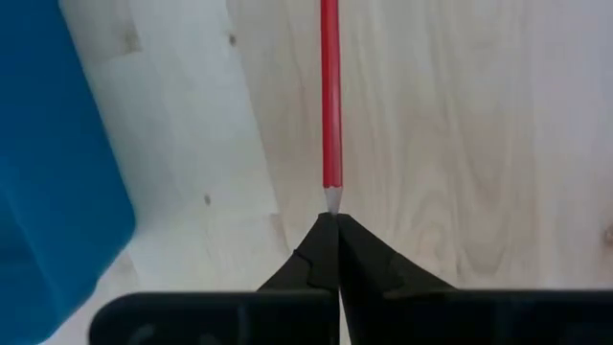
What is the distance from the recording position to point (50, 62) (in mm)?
135

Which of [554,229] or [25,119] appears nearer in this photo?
[25,119]

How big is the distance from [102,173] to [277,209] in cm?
9.3

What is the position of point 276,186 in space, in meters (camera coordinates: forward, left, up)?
(0.177, 0.019, -0.006)

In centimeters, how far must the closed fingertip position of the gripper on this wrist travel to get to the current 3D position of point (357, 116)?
7.8

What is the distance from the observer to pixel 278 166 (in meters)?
0.174

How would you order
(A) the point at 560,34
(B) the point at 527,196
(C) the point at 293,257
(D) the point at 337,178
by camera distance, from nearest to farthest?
(C) the point at 293,257
(D) the point at 337,178
(A) the point at 560,34
(B) the point at 527,196

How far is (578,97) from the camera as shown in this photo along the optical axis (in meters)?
0.162

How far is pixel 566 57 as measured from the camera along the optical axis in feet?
0.517

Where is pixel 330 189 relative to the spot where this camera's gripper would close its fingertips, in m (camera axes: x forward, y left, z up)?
(0.003, 0.002, 0.014)

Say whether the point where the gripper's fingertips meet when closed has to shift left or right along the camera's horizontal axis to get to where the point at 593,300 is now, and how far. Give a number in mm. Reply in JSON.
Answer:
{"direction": "right", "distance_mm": 22}

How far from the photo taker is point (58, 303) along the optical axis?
0.400 feet

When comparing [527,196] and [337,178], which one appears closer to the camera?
[337,178]

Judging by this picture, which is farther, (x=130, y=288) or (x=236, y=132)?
(x=130, y=288)

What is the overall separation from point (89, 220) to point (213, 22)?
0.113m

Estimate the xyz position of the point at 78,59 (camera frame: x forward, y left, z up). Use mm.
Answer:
(158, 119, 59)

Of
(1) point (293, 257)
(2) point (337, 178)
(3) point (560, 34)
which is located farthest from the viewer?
(3) point (560, 34)

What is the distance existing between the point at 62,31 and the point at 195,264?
140mm

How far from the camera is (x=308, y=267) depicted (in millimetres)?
67

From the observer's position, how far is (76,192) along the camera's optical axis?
0.137 m

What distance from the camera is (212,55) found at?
16.1 cm

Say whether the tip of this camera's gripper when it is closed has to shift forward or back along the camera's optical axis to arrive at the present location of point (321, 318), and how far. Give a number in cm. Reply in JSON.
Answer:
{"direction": "back", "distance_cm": 7.4}

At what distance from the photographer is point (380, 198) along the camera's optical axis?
0.178 m

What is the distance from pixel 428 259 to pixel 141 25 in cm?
20.5

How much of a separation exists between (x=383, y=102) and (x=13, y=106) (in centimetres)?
15.7

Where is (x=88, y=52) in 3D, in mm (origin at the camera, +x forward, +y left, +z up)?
(161, 116, 65)

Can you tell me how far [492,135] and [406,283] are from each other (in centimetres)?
14.2
